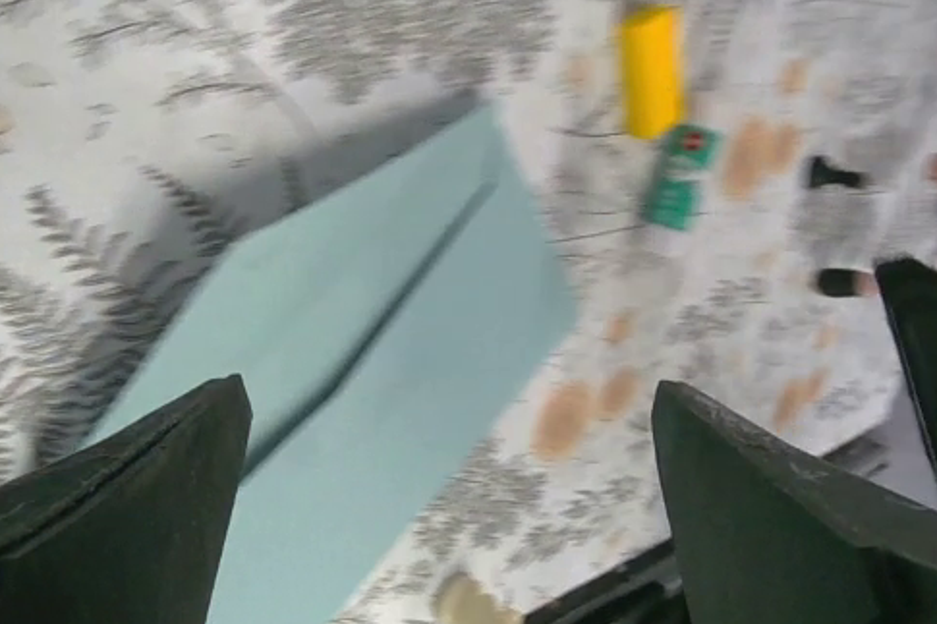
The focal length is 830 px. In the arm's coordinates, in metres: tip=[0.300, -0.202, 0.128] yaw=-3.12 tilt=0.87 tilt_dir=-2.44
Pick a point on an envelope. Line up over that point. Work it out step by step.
Envelope: at (387, 310)
Where the gripper would land: (157, 247)
Gap right in the picture: about 0.080 m
Gap up in the picture: about -0.042 m
Picture right, in the arm's axes = (cos(yaw), sin(yaw)) = (cos(-3.12), sin(-3.12)) = (-1.000, -0.022)
Picture up, in the arm's axes = (-sin(yaw), cos(yaw)) = (0.022, -1.000)
Move = gap right * picture right + gap up * picture up = 0.080 * (-1.000, -0.022) + (-0.042) * (0.022, -1.000) = (-0.081, 0.040) m
New position = tip + move = (0.300, -0.202) + (-0.081, 0.040) = (0.219, -0.162) m
Length of the move = sqrt((-0.081)^2 + 0.040^2) = 0.090 m
Lined up to begin with (within 0.02 m)? 0.090 >= 0.02, so no
